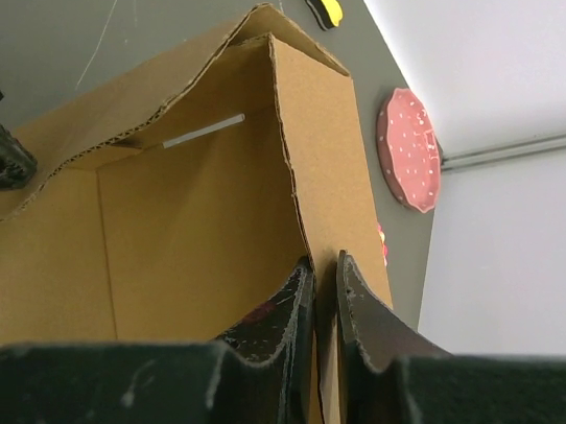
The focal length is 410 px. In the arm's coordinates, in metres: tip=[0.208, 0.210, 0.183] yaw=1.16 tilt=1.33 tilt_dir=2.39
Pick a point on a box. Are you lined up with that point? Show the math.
Box: at (136, 238)
Where the gripper would land if lowered vertically: (100, 284)
Offset right in the picture: about 0.002 m
Offset up in the picture: about 0.025 m
Picture right, in the arm's axes = (cos(yaw), sin(yaw)) = (cos(1.16), sin(1.16)) = (0.399, 0.917)
Picture up, in the arm's axes = (-sin(yaw), cos(yaw)) = (-0.917, 0.399)
Move = offset right * picture right + offset up * picture up = 0.002 * (0.399, 0.917) + 0.025 * (-0.917, 0.399) = (-0.022, 0.012) m
Target = tip + move = (0.208, 0.210) + (-0.022, 0.012) = (0.186, 0.222) m
Length of the move = sqrt((-0.022)^2 + 0.012^2) = 0.025 m
Lined up (within 0.02 m)? 0.025 >= 0.02, so no
